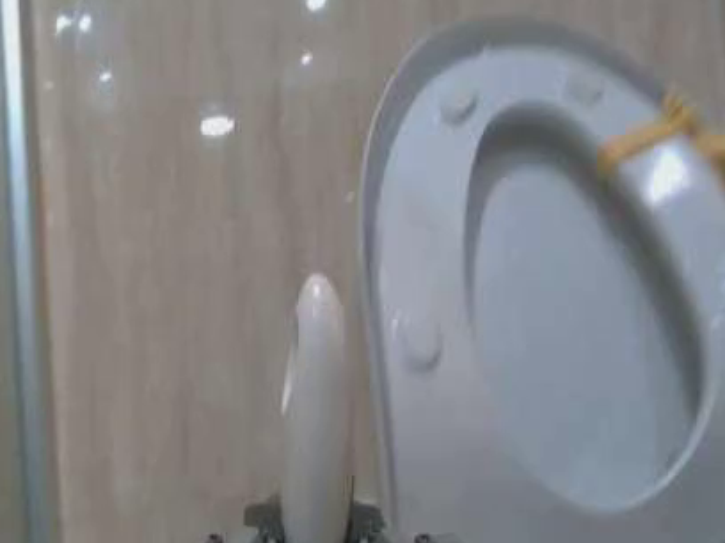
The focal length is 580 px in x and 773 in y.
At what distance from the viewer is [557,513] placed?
49.0cm

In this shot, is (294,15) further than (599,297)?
Yes

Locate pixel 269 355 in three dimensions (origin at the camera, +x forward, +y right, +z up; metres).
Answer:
(0.782, -0.131, -0.087)

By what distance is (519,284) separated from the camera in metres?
0.617

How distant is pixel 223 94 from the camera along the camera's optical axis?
0.833 metres

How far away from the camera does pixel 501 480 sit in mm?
493

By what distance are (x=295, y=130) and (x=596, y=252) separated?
431 mm

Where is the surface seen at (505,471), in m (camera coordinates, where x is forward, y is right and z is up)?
(0.495, 0.119, -0.127)

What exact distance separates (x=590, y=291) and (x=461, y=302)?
16.8 centimetres

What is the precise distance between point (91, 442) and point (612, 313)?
24.57 inches

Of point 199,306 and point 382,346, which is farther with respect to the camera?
point 199,306

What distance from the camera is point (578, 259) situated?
62.9cm

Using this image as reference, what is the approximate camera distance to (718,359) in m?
0.533

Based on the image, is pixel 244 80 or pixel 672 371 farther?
pixel 244 80

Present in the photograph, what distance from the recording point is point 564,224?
63.8 centimetres

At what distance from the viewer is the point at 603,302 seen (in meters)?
0.618

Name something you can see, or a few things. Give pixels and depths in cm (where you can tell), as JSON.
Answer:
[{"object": "raised lid", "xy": [400, 245], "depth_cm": 55.9}, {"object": "brush", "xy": [317, 421]}]

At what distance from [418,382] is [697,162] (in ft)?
1.094
